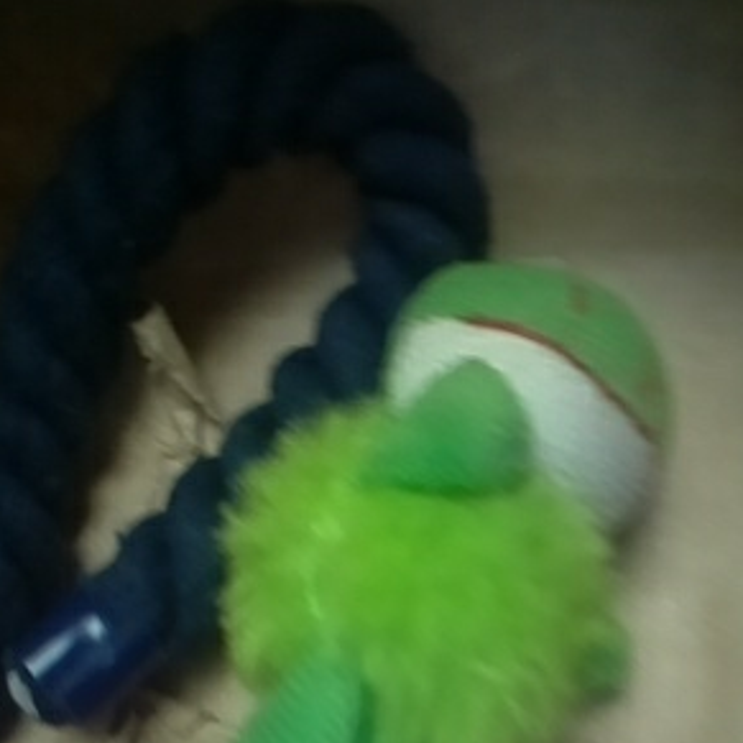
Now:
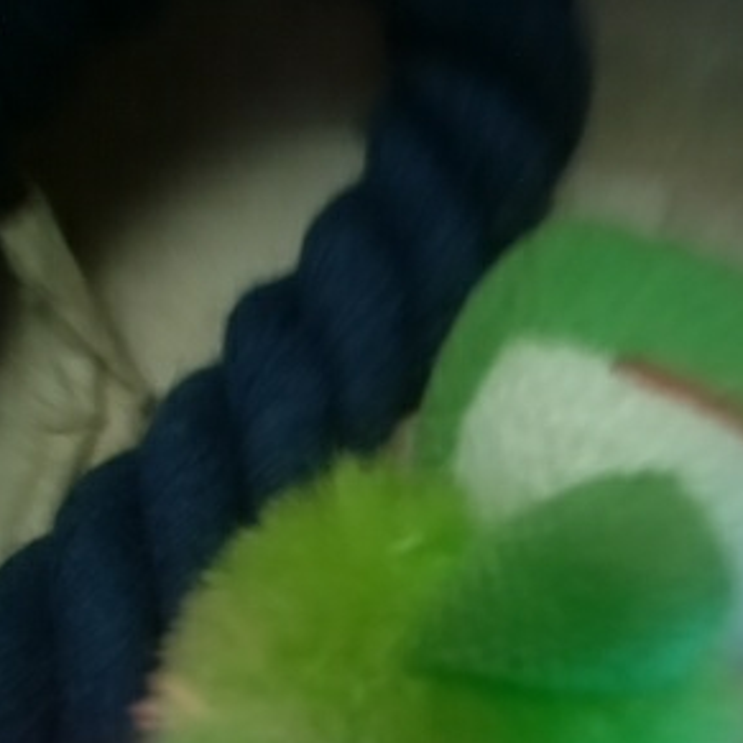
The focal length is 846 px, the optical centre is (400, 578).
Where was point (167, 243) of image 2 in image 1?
[236, 338]
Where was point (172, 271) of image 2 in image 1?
[241, 355]
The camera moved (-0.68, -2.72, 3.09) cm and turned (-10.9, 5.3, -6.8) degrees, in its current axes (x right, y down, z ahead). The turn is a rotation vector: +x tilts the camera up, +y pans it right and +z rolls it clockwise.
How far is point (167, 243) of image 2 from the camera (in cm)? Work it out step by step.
Match in image 1: (236, 338)
Lens distortion: small
Without the rotation = (236, 338) rotated by (10.9, -5.3, 6.8) degrees = (179, 119)
Parallax in y = 119 - 243 = -124 px
Pixels from centre = 119 - 578 = -459 px
Depth = (focal length × move down - pixels from centre × move ahead) / parallax = (846 × (-2.72) - (-459) × 3.09) / (-124) = (-2301.12 - (-1418.31)) / (-124) = -882.81 / (-124) = 7.1 cm
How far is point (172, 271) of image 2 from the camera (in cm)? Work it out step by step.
Match in image 1: (241, 355)
Lens distortion: small
Without the rotation = (241, 355) rotated by (10.9, -5.3, 6.8) degrees = (184, 140)
Parallax in y = 140 - 271 = -131 px
Pixels from centre = 140 - 578 = -438 px
Depth = (focal length × move down - pixels from centre × move ahead) / parallax = (846 × (-2.72) - (-438) × 3.09) / (-131) = (-2301.12 - (-1353.42)) / (-131) = -947.7 / (-131) = 7.2 cm
